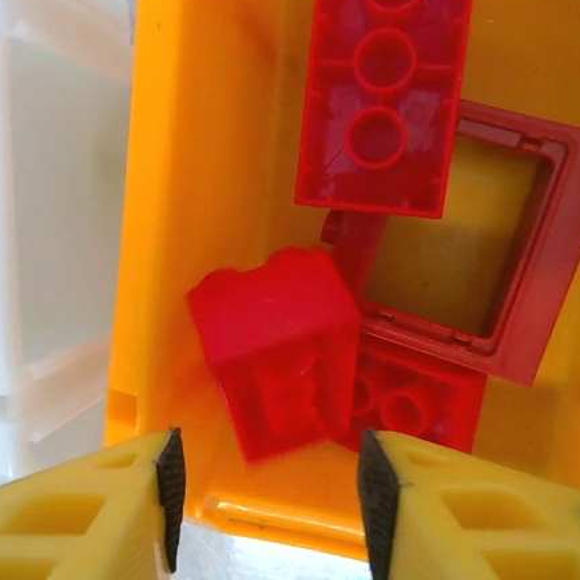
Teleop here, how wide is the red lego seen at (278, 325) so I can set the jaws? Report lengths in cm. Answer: 3.4 cm
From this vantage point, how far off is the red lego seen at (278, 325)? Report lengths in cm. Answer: 11.5 cm
